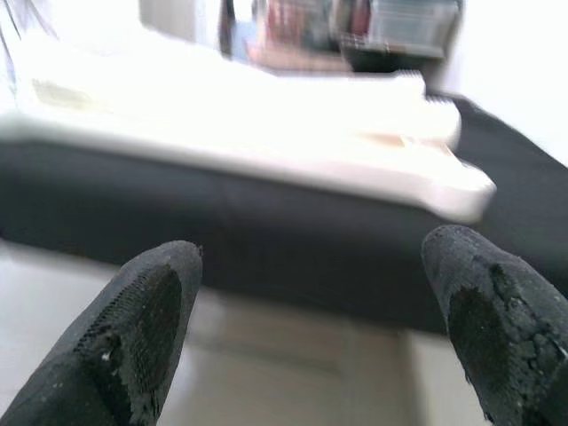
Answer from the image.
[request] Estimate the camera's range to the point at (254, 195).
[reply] 333 mm.
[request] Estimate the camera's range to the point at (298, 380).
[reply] 887 mm.
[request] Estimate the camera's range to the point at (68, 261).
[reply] 356 mm.
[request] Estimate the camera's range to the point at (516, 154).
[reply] 495 mm.
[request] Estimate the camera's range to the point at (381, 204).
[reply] 343 mm.
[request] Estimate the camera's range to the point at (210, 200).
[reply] 320 mm.
